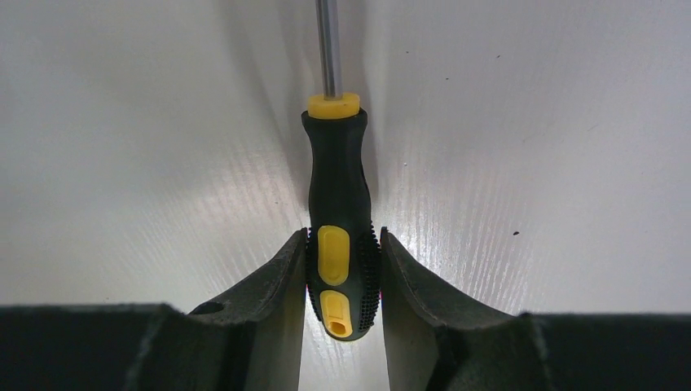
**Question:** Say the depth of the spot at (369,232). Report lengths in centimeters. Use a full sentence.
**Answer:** Relative to the camera, the spot at (369,232) sits at a depth of 12.9 cm.

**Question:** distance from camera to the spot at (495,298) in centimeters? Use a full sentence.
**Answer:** From the look of it, the spot at (495,298) is 20.0 cm from the camera.

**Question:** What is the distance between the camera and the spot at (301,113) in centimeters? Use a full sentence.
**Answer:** The spot at (301,113) appears at a camera distance of 12.9 cm.

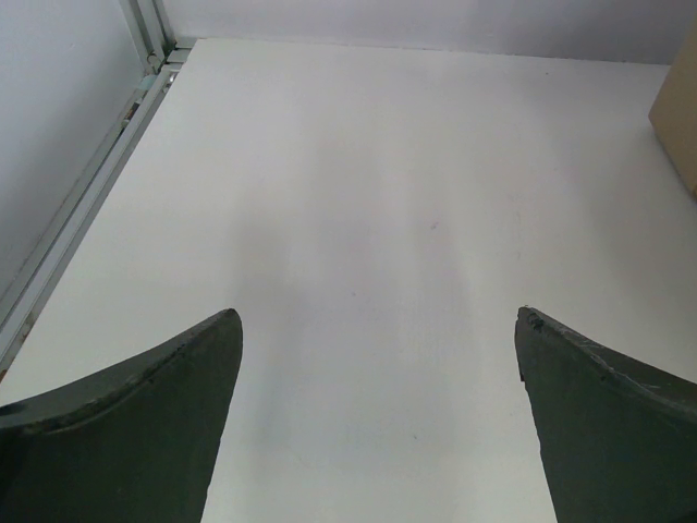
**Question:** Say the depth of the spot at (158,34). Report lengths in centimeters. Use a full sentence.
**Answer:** Relative to the camera, the spot at (158,34) sits at a depth of 50.0 cm.

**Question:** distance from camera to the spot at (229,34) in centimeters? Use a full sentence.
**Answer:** From the look of it, the spot at (229,34) is 50.5 cm from the camera.

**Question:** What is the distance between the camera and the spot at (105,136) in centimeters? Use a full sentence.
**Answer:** The spot at (105,136) appears at a camera distance of 44.2 cm.

